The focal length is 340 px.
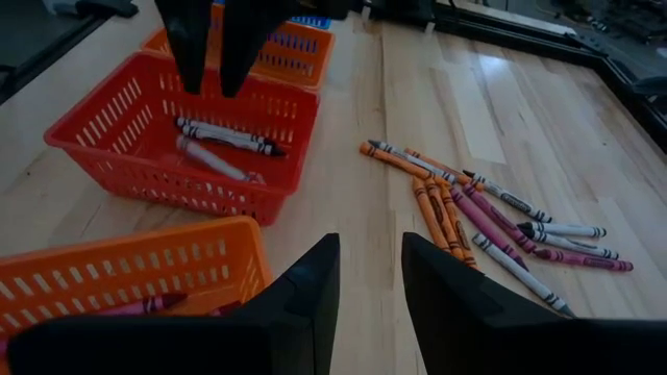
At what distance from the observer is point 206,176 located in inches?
8.20

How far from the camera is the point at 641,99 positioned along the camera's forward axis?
1.653ft

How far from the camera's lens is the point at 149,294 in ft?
0.641

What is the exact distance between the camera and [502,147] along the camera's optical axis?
0.381 meters

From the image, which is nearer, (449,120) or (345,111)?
(345,111)

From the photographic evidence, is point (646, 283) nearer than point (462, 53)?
Yes

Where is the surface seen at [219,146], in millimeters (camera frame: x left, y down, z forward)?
(101, -37, 292)

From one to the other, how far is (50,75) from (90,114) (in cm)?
14.7

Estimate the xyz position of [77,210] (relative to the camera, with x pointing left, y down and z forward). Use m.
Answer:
(0.177, 0.015, 0.230)

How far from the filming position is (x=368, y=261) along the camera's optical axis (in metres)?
0.251

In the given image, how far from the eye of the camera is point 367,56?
0.455 meters

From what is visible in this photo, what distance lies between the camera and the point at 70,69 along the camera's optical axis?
0.323 m

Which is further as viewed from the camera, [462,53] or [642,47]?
[642,47]

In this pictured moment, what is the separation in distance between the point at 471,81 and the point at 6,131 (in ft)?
1.642

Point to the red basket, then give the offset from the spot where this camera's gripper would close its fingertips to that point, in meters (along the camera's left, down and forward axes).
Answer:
(156, 178), offset (0.126, -0.025, 0.109)

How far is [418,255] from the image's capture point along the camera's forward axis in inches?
3.45

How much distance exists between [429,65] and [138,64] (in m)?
0.366

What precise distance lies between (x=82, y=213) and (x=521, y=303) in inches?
10.53
